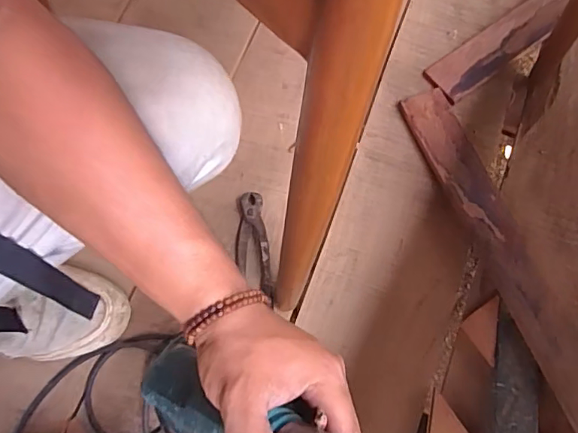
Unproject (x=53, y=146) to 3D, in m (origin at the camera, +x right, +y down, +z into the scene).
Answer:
(-0.132, -0.039, 0.315)

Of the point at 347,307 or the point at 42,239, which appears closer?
the point at 42,239

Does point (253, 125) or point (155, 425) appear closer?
point (155, 425)

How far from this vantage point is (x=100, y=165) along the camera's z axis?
1.035ft

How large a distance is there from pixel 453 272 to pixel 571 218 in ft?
0.583

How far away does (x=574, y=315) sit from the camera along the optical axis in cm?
56.5

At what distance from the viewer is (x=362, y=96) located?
11.54 inches

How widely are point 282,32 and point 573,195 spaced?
50.4cm

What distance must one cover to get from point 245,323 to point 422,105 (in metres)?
0.479

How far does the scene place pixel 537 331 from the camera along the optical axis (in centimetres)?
56.0

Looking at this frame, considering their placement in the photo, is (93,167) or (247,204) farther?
(247,204)

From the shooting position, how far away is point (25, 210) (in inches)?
15.47

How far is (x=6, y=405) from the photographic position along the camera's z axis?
2.046 ft

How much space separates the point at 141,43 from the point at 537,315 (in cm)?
50.3

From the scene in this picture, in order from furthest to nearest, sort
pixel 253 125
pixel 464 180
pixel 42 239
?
pixel 253 125
pixel 464 180
pixel 42 239

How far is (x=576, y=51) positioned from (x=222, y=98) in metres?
0.574

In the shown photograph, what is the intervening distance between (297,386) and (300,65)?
554 millimetres

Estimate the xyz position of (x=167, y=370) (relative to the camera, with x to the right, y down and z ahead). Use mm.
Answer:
(-90, 117, 395)

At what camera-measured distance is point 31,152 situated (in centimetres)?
31.7

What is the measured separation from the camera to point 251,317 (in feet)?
1.035

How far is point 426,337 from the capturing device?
59.9 cm

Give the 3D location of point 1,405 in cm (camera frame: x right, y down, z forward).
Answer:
(-32.3, 21.8, 62.4)

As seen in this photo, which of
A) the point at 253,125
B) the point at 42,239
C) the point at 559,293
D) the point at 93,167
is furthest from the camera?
the point at 253,125
